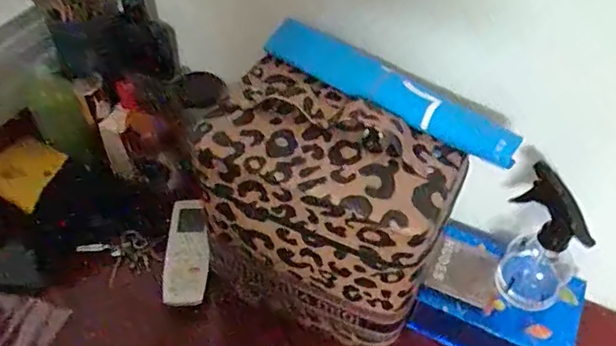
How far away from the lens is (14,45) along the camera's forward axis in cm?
68.8

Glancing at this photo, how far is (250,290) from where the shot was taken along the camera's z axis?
2.128 feet

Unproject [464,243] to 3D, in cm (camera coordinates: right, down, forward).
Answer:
(18.3, 8.3, 63.6)

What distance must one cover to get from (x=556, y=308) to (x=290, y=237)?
1.020ft

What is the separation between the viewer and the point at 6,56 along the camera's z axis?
681mm

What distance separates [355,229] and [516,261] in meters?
0.25

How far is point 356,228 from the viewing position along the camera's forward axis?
0.46m

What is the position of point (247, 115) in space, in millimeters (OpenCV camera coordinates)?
(-56, -53, 528)

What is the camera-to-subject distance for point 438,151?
0.50m

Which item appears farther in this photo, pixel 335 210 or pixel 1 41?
pixel 1 41

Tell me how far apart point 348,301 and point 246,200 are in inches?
5.85

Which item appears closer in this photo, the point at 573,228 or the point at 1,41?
the point at 573,228

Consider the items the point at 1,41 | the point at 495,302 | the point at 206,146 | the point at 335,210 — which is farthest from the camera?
the point at 1,41

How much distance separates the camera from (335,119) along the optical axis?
0.51 meters

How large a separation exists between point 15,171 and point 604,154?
0.81 meters

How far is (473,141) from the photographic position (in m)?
0.52

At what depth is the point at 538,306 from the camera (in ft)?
1.95

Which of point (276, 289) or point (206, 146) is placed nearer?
point (206, 146)

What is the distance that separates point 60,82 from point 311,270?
418 millimetres

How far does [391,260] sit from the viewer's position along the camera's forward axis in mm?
477

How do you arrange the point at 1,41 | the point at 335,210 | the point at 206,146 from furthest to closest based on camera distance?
the point at 1,41
the point at 206,146
the point at 335,210

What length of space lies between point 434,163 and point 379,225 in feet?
0.29

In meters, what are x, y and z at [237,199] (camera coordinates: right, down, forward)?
(-0.065, 0.026, 0.523)
